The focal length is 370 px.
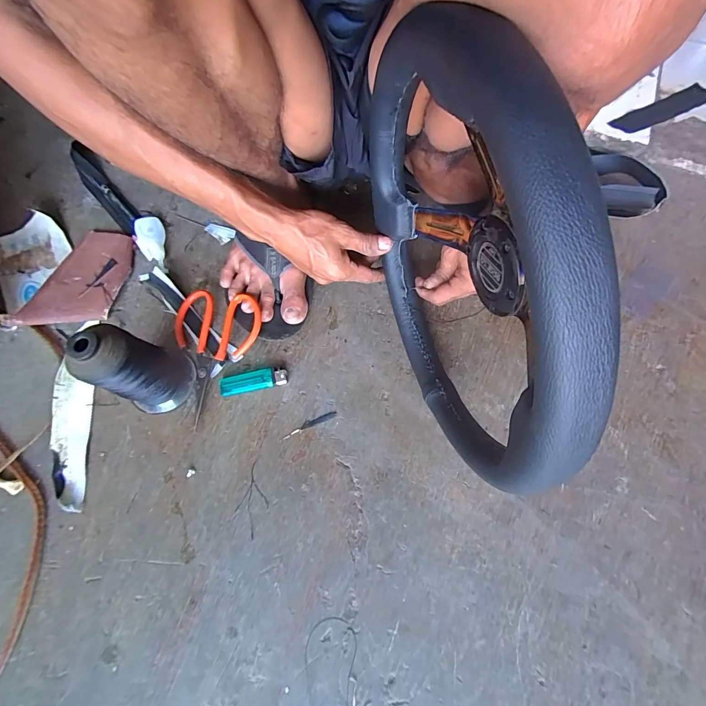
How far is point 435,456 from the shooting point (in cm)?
42.6

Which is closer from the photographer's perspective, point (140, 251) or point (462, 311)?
point (462, 311)

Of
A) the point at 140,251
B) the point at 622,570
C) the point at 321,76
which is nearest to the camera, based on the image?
the point at 321,76

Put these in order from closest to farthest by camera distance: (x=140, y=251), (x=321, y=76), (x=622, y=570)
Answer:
(x=321, y=76) → (x=622, y=570) → (x=140, y=251)

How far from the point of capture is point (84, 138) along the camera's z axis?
0.321 metres

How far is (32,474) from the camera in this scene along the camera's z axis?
1.431 feet

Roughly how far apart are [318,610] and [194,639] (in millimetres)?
124

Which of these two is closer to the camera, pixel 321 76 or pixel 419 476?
pixel 321 76

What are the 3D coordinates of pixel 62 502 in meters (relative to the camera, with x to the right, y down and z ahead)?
(-0.309, 0.159, 0.418)

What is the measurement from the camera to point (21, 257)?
1.743ft

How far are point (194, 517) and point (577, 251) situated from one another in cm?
43.9

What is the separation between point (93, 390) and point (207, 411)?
0.146 meters

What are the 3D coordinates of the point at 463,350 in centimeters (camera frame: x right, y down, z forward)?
(14.5, -0.3, 46.2)

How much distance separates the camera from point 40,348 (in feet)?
1.595

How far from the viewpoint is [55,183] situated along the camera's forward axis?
22.55 inches

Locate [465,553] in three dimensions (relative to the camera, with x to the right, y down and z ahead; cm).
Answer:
(12.4, 21.7, 39.5)

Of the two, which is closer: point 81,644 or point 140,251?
point 81,644

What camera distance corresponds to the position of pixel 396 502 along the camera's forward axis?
41.3 centimetres

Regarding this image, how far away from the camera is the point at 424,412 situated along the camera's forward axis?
0.441 meters

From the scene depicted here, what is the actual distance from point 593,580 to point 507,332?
0.288 m

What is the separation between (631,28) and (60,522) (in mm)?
599

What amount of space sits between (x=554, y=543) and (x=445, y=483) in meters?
0.131

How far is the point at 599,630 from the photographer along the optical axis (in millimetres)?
364
